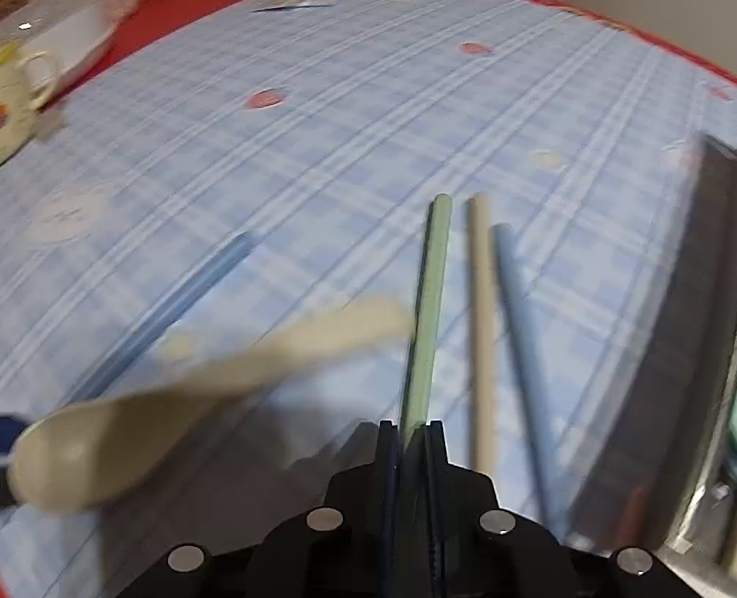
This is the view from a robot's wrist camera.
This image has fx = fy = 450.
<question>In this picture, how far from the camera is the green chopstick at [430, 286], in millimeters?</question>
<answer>Maybe 162 mm.</answer>
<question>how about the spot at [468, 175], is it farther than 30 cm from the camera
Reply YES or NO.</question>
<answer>NO</answer>
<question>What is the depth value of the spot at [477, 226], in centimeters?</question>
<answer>18.0 cm or so.</answer>
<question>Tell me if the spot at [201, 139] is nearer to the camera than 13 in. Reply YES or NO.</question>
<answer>YES</answer>
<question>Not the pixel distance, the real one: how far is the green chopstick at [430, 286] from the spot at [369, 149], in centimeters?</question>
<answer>About 9.3 cm apart.</answer>
